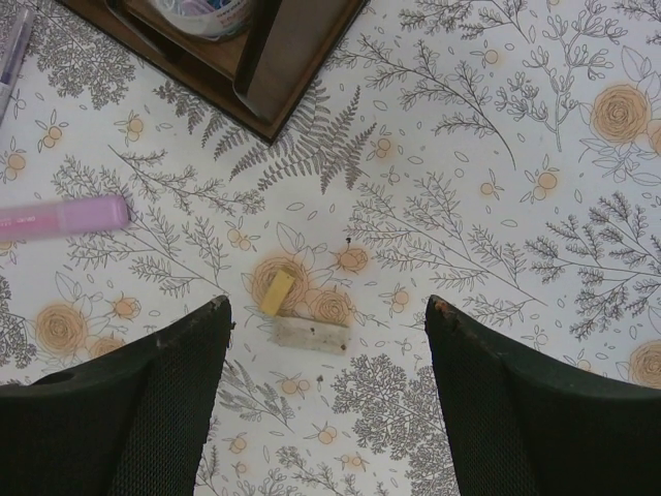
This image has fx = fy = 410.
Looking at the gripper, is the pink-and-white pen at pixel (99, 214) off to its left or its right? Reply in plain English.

The lateral correction needed for the pink-and-white pen at pixel (99, 214) is to the left.

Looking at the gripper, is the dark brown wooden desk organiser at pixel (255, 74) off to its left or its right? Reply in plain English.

The lateral correction needed for the dark brown wooden desk organiser at pixel (255, 74) is to the left.

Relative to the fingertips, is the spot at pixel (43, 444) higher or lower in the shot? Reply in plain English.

The spot at pixel (43, 444) is lower in the shot.

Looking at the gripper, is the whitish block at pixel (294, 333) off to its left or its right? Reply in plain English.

The lateral correction needed for the whitish block at pixel (294, 333) is to the left.

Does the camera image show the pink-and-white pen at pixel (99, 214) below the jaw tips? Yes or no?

No.

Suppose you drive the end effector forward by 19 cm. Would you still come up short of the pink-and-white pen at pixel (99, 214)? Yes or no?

no

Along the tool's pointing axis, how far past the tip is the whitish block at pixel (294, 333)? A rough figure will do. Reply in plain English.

Along the gripper's pointing direction, the whitish block at pixel (294, 333) lies ahead of the fingertips by 6 cm.

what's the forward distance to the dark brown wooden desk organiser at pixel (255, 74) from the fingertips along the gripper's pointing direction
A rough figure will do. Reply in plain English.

Along where the gripper points, the separation between its tips and the dark brown wooden desk organiser at pixel (255, 74) is 11 cm.

